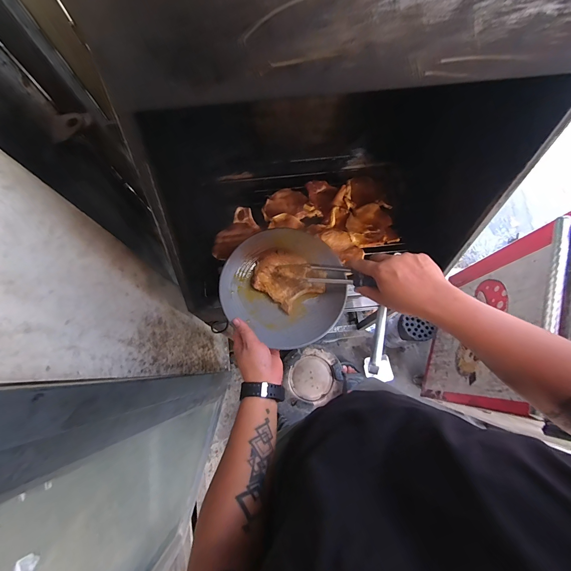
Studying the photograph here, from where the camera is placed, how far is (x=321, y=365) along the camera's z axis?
4.094 ft

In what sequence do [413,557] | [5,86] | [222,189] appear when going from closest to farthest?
1. [413,557]
2. [5,86]
3. [222,189]

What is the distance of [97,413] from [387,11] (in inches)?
20.67

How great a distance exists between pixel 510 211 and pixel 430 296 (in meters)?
2.094

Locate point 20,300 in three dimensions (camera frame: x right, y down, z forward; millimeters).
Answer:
(-277, 15, 300)

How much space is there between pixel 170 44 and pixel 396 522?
1.219 ft

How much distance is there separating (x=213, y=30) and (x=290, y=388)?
1195 mm

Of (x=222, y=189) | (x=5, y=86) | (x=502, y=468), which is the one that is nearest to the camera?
(x=502, y=468)

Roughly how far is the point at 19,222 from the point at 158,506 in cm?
140.2

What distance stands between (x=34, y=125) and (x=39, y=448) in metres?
0.561

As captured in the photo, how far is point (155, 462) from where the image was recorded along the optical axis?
127.0cm

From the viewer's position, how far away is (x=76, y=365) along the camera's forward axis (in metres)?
0.363

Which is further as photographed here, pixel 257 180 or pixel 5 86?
pixel 257 180

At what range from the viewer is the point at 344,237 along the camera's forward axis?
0.746 metres

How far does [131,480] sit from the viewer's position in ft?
4.716

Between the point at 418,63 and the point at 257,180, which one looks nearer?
the point at 418,63

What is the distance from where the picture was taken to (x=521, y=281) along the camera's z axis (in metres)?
0.905

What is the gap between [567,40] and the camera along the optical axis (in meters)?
0.219

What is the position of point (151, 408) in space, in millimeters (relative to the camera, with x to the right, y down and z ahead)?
(-270, 248, 577)

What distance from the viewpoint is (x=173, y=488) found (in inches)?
49.65

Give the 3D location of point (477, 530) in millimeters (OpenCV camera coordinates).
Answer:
(127, 161, 189)

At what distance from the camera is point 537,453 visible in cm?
22.4

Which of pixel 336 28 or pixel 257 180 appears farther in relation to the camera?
pixel 257 180
